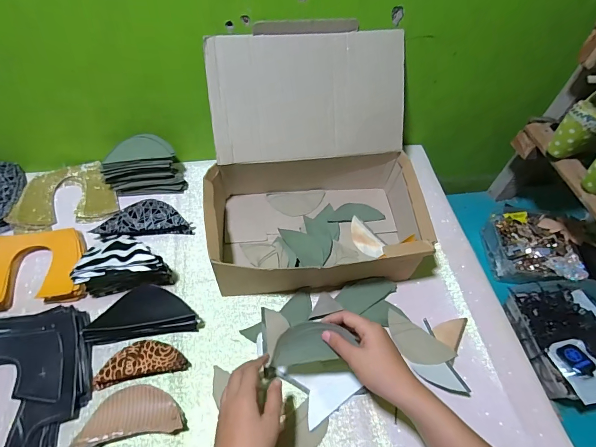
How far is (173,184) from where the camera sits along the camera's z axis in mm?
644

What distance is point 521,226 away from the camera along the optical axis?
734mm

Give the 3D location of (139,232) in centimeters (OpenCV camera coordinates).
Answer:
(-26.8, 1.5, 58.5)

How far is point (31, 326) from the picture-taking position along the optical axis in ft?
1.544

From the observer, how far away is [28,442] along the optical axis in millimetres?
417

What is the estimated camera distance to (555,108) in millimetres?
676

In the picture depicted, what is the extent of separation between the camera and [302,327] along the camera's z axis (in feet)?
1.398

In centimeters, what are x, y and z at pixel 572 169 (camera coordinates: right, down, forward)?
(46.0, -9.1, 58.1)

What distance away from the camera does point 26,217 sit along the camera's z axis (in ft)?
1.920

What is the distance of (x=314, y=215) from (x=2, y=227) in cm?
52.8

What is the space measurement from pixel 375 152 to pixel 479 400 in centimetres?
40.7

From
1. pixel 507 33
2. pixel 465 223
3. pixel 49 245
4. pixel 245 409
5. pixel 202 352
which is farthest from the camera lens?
pixel 465 223

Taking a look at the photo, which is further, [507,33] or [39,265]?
[507,33]

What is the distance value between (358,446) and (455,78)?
0.675 metres

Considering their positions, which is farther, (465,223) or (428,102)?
(465,223)

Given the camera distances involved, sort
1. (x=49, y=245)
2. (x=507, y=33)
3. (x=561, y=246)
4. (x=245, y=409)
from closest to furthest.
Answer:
1. (x=245, y=409)
2. (x=49, y=245)
3. (x=507, y=33)
4. (x=561, y=246)

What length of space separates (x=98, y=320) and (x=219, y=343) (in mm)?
168

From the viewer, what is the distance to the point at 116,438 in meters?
0.419

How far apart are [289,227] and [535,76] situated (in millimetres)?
551

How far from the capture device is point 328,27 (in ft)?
1.717

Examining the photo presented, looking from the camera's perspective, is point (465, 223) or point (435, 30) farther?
point (465, 223)

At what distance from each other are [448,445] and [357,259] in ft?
0.986

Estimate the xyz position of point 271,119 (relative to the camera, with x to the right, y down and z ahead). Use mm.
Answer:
(-43, -169, 562)
